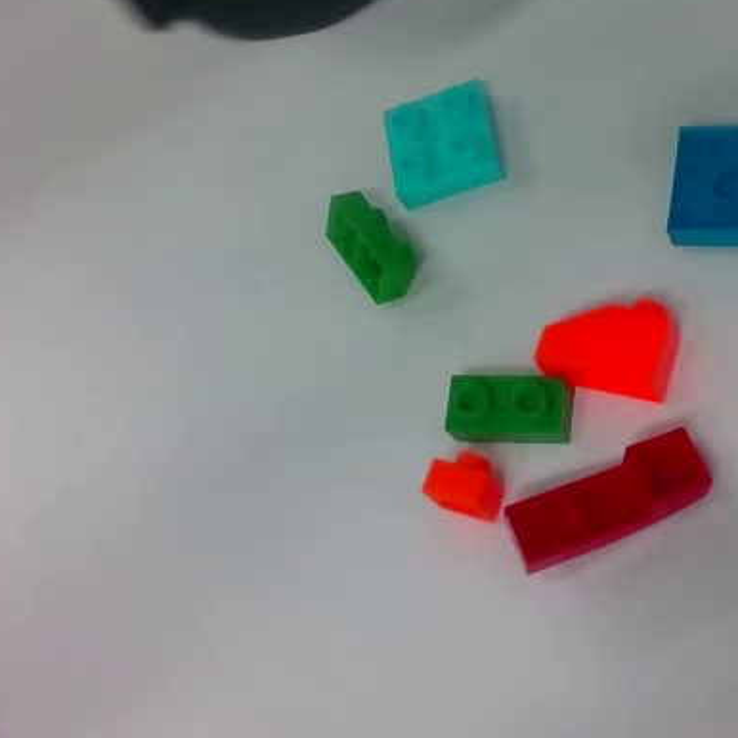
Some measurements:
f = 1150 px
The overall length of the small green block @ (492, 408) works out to 3.2 centimetres.
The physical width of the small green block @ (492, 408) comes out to 1.7 centimetres.
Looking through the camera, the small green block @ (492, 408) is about 29.9 centimetres away.
